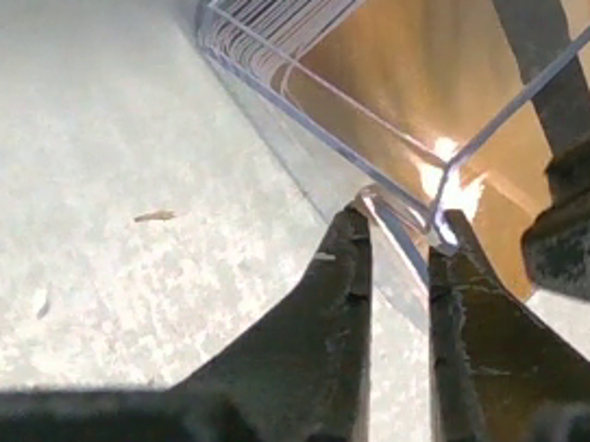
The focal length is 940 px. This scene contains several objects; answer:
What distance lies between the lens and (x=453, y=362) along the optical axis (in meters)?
0.087

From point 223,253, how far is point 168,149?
1.06 inches

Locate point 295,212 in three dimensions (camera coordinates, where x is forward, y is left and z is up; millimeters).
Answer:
(184, -1, 2)

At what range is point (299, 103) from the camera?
0.442 ft

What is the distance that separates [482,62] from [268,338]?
7.4 centimetres

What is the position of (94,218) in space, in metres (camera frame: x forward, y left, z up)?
(0.160, 0.032, 0.001)

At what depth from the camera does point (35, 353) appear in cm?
16.6

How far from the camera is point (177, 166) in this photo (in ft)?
0.537

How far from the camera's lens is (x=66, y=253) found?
160 millimetres

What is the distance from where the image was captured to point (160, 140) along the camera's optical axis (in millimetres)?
159

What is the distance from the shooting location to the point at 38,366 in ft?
0.552

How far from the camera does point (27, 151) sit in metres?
0.147

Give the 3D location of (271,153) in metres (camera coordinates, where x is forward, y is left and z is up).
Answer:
(0.174, 0.004, 0.013)

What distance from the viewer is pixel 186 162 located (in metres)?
0.164
